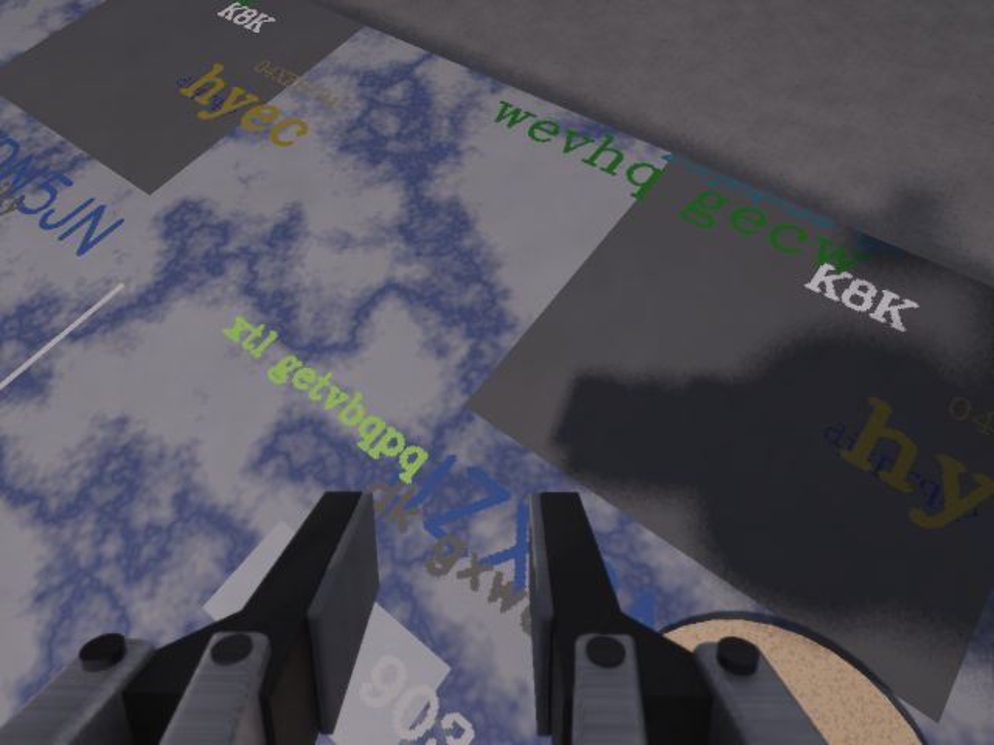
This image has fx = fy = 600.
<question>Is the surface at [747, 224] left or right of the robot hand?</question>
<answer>right</answer>
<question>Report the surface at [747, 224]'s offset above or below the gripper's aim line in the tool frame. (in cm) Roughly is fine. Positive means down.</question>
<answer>-5</answer>
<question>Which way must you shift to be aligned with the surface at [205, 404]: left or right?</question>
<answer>left</answer>
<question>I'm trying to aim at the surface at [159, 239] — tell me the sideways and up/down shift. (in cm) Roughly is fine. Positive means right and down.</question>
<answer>(-14, -4)</answer>
